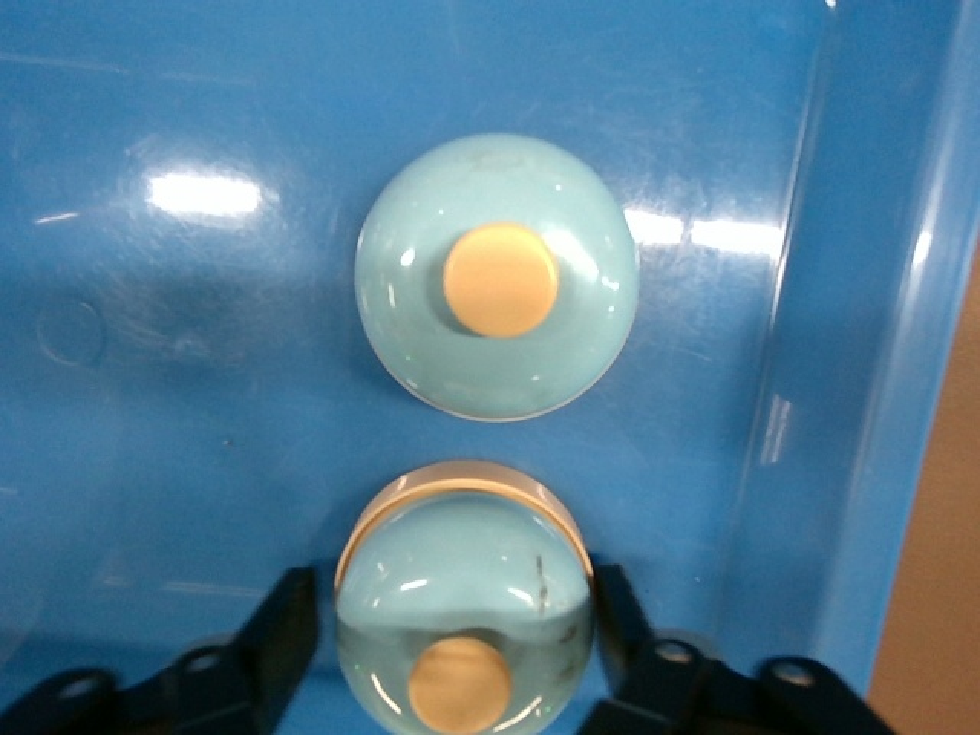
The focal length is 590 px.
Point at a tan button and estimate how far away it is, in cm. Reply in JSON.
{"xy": [461, 685], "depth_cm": 11.3}
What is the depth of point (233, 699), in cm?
9.5
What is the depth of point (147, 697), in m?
0.105
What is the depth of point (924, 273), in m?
0.116
